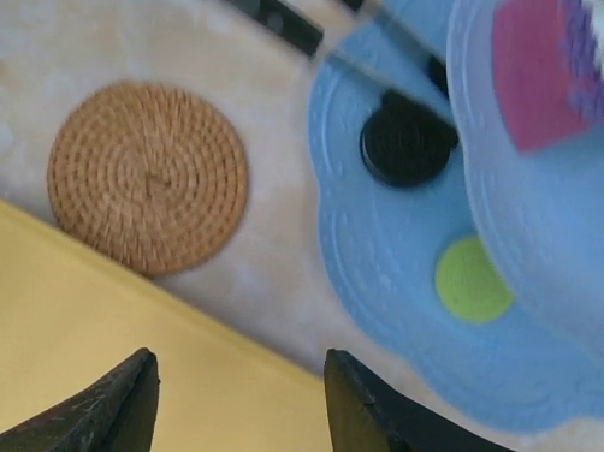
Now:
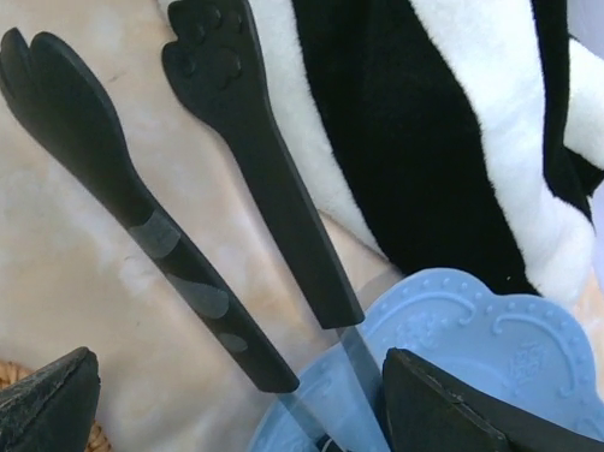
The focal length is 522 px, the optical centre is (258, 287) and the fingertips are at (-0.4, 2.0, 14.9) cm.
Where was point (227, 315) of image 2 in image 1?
[261, 4]
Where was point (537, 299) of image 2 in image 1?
out of view
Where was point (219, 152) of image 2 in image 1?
out of view
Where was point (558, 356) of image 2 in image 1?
out of view
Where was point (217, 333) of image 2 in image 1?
[264, 23]
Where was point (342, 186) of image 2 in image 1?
out of view
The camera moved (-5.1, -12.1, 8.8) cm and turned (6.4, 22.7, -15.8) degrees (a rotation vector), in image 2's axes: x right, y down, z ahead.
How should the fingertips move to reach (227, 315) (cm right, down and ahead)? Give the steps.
Same point in image 1: (261, 4)
Lens distortion: small
With the camera's turn undone = (261, 4) rotated by (-6.4, -22.7, 15.8) degrees = (124, 47)
Shift in y = 47 - 315 = -268 px
Pixels from centre = 47 - 287 = -240 px
Depth = (focal length * move down - pixels from centre * move ahead) / shift = (522 * (-12.1) - (-240) * 8.8) / (-268) = (-6316.2 - (-2112)) / (-268) = -4204.2 / (-268) = 15.7 cm
Right of the camera = (x - centre x) * depth / focal length = (227 - 258) * 15.7 / 522 = -0.9 cm
Down from the camera = (y - centre y) * depth / focal length = (315 - 287) * 15.7 / 522 = 0.8 cm
From the fingertips = (right, down, depth) - fingertips = (-0.9, 0.8, 15.7) - (-0.4, 2.0, 14.9) = (-0.5, -1.2, 0.8) cm
Between the fingers? maybe
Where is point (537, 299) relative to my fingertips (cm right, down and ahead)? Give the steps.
Same point in image 1: out of view, so can't triangulate
Estimated depth ≈ 24.8 cm
Right of the camera = (x - centre x) * depth / focal length = (537 - 258) * 24.8 / 522 = 13.3 cm
Down from the camera = (y - centre y) * depth / focal length = (299 - 287) * 24.8 / 522 = 0.6 cm
From the fingertips = (right, down, depth) - fingertips = (13.3, 0.6, 24.8) - (-0.4, 2.0, 14.9) = (13.7, -1.4, 9.9) cm
Between the fingers? no
